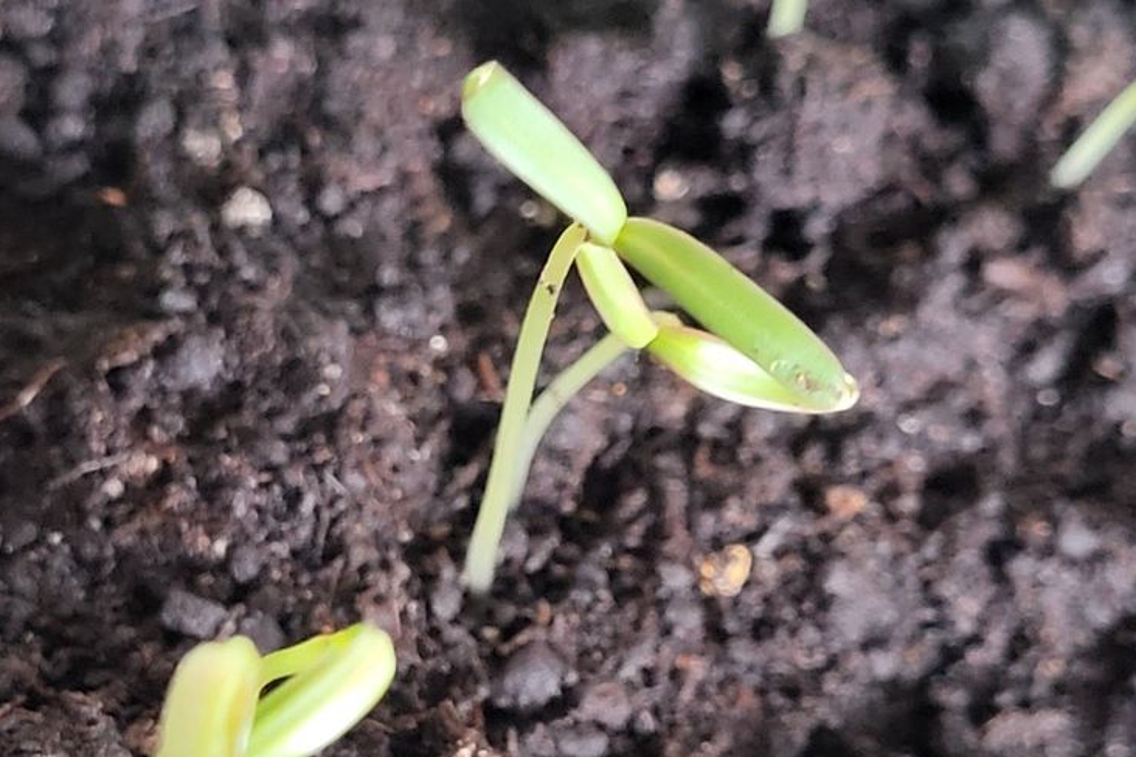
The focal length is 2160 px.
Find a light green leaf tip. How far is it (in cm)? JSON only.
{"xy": [540, 151], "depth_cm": 13.9}
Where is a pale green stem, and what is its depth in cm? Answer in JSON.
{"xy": [517, 411], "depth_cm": 15.7}
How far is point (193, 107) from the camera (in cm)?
18.9
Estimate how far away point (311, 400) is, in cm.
17.3
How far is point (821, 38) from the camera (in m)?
0.199
